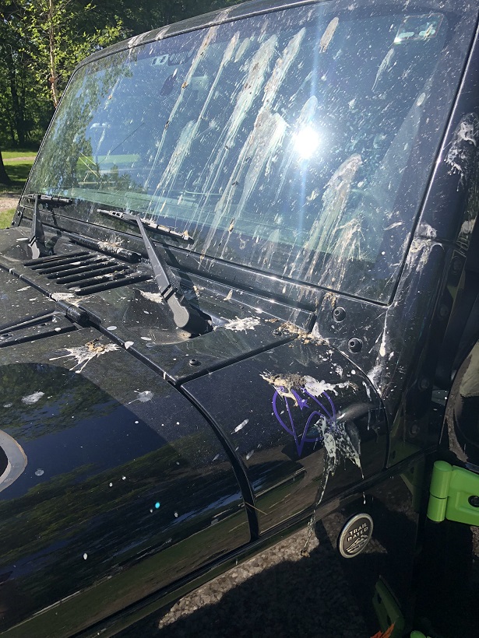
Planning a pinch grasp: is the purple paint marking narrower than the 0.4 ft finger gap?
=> yes
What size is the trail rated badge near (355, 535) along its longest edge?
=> 0.2 ft
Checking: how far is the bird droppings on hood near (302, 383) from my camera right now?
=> 3.9 ft
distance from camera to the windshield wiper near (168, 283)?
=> 4.5 ft
